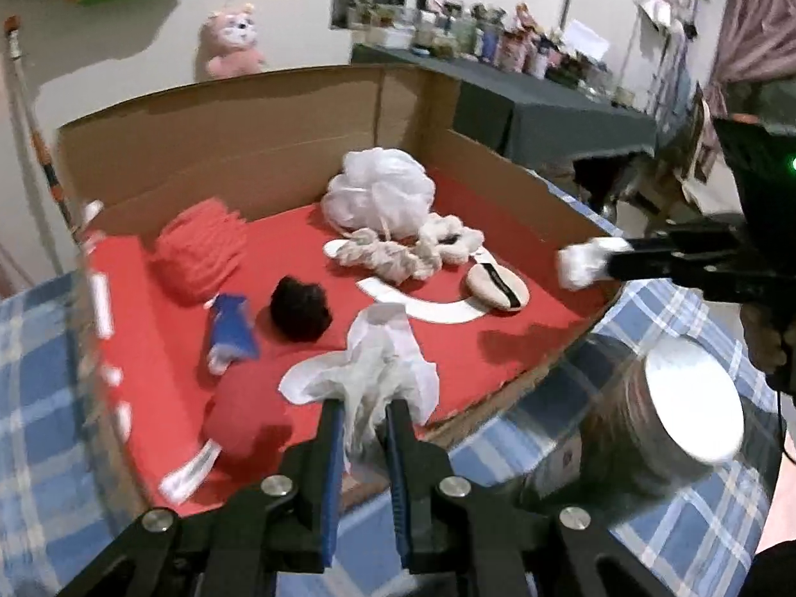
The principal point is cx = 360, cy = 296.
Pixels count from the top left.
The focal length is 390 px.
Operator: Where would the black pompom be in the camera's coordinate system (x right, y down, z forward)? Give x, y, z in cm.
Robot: (-3.9, 0.1, 24.2)
